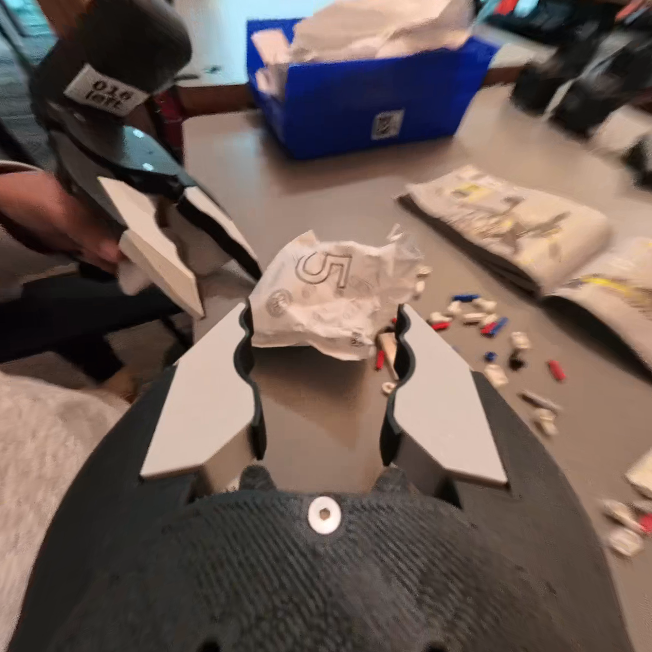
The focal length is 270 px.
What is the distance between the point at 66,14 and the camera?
978 mm

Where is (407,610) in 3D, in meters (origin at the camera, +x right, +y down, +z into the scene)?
(0.012, 0.041, 0.040)

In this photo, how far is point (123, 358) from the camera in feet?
3.133

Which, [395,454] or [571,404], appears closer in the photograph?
[395,454]

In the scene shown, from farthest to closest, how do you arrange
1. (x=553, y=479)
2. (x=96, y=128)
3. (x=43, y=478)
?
(x=96, y=128)
(x=43, y=478)
(x=553, y=479)

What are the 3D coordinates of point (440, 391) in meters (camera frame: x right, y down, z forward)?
(0.034, 0.019, 0.080)

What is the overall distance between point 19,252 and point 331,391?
0.882 feet

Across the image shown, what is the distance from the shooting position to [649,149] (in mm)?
367

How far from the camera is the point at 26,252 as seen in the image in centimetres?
21.8

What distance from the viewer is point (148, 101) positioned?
56.4cm

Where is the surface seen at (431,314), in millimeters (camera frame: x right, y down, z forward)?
(89, -10, 231)

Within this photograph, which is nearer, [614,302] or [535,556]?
[535,556]

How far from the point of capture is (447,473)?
0.061m

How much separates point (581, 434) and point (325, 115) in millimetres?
404

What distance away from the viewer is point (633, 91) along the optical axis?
400mm

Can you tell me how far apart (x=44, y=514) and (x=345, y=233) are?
297 mm

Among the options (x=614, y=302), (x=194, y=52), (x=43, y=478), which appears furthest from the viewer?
(x=194, y=52)

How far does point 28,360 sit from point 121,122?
1.096m

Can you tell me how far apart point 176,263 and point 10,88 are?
3.926m

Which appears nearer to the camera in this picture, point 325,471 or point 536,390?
point 325,471

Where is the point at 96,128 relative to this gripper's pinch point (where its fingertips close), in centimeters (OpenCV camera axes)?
(-15.2, -11.6, 2.9)

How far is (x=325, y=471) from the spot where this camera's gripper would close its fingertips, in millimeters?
108

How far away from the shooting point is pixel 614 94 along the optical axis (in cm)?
39.4

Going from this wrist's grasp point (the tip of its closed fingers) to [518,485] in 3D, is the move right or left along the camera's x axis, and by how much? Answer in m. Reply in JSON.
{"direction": "right", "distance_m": 0.041}

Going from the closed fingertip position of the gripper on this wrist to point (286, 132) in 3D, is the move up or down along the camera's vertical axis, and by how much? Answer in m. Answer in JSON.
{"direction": "up", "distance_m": 0.223}

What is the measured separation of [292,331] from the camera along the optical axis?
0.174m

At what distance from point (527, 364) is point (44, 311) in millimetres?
442
